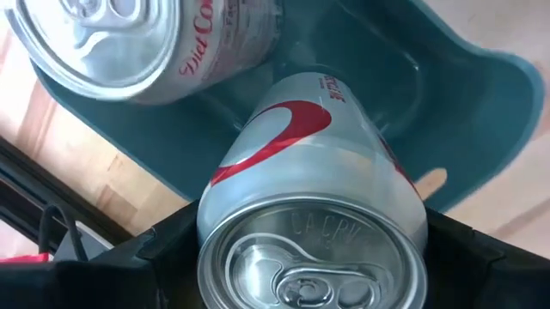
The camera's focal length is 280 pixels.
[INFO] measured fingertip distance to the silver soda can near (314,179): 0.047 meters
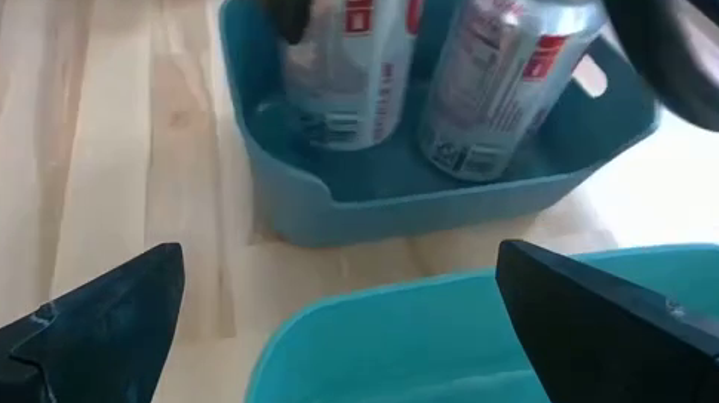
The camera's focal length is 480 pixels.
[INFO] measured fingertip distance to the blue-grey tray near (458,196): 0.132 meters
